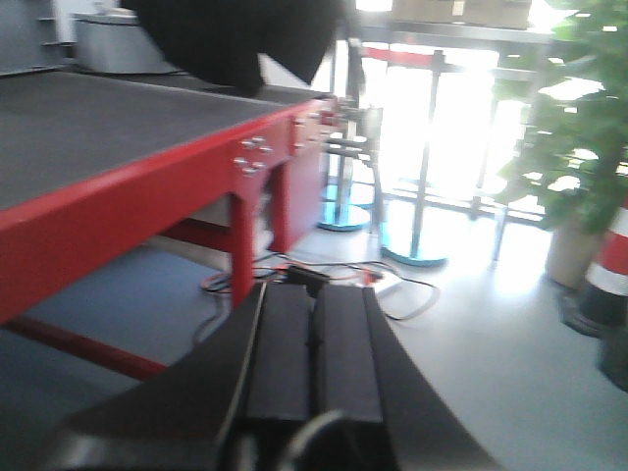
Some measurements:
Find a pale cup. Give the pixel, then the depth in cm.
Not visible
Find the table. Give the pixel, then the depth in cm.
(147,178), 62 cm
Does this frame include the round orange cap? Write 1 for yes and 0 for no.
0
